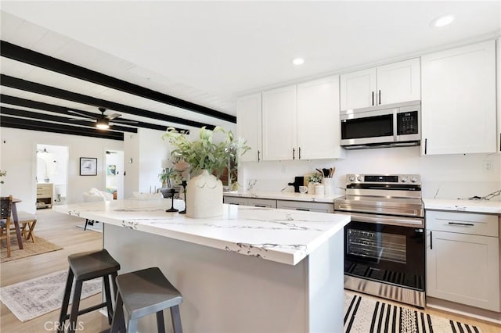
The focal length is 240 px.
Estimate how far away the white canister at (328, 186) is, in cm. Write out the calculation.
Edges: (327, 177), (329, 195)
Real size ≈ 23.0 cm
Apparent size = √((329 - 327)² + (195 - 177)²) = 18 px
Distance from the camera = focal length · real size / apparent size = 240 · 23.0 / 18 = 306.7 cm
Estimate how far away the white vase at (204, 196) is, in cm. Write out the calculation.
Edges: (204, 169), (204, 218)
Real size ≈ 28.7 cm
Apparent size = 218 - 169 = 49 px
Distance from the camera = focal length · real size / apparent size = 240 · 28.7 / 49 = 140.6 cm
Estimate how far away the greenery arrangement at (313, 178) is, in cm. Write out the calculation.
Edges: (304, 178), (321, 178)
Real size ≈ 22.4 cm
Apparent size = 321 - 304 = 17 px
Distance from the camera = focal length · real size / apparent size = 240 · 22.4 / 17 = 316.2 cm
